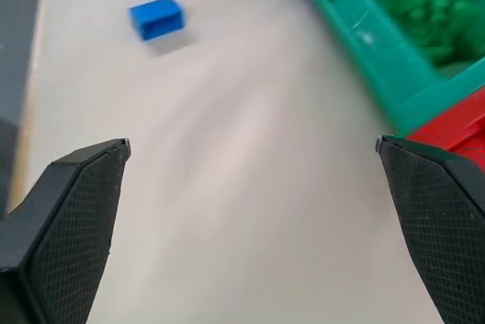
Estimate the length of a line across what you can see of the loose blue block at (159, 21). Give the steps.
Real size: about 2.4 cm
Opposite edges: (152, 1), (164, 35)
Size in pixels = sqrt((164 - 152)^2 + (35 - 1)^2) = 36 px
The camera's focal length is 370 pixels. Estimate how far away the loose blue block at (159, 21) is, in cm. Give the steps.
Distance = focal length * real size / size in pixels = 370 * 2.4 / 36 = 24.7 cm
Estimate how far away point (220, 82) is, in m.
0.237
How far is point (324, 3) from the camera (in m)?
0.248
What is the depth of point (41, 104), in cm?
22.1
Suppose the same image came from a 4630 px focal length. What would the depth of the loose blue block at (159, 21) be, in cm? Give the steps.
Distance = focal length * real size / size in pixels = 4630 * 2.4 / 36 = 308.7 cm
